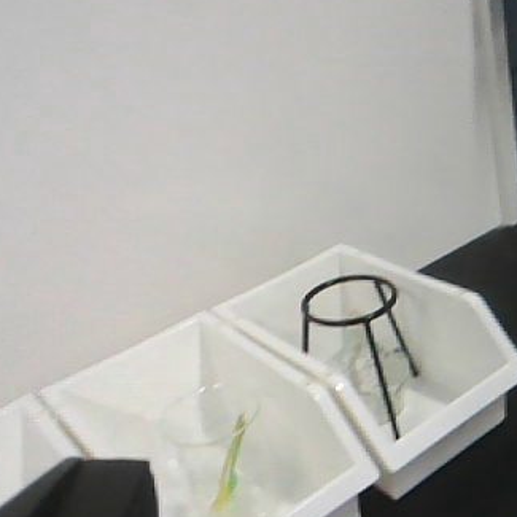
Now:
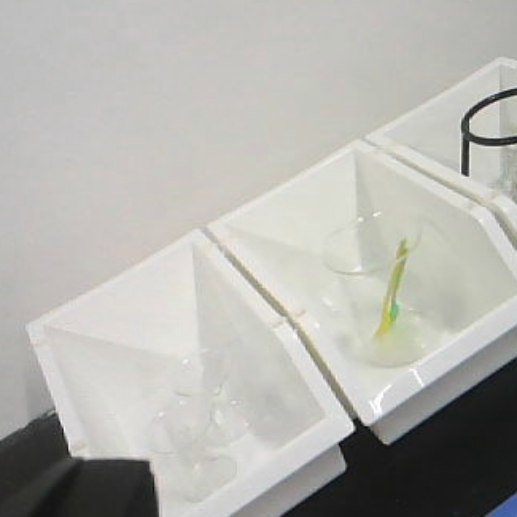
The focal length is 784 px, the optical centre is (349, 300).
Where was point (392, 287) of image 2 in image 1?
[230, 458]
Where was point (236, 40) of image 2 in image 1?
[90, 212]
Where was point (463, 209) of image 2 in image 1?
[300, 385]
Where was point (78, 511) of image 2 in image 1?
on the gripper
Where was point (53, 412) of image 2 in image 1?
out of view
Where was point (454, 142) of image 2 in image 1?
[295, 319]
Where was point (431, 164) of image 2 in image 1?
[273, 340]
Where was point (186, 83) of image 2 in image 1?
[35, 249]
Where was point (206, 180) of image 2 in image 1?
[45, 344]
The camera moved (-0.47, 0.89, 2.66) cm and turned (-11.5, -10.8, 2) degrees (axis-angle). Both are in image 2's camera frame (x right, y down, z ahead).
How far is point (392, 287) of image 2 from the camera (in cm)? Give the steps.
Match in image 1: (230, 458)
Lens distortion: small
With the camera's turn undone = (230, 458) rotated by (11.5, 10.8, -2) degrees = (383, 299)
Shift in y = 299 - 287 = 12 px
Pixels from centre = 299 - 300 = -1 px
Depth = (focal length · move down - pixels from centre · move ahead) / shift = (784 · 0.89 - (-1) · 2.66) / 12 = (697.76 - (-2.66)) / 12 = 700.42 / 12 = 58.4 cm
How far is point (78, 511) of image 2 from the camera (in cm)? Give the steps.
Match in image 1: it moves with the camera, so can't triangulate
Depth by eye ≈ 10.7 cm
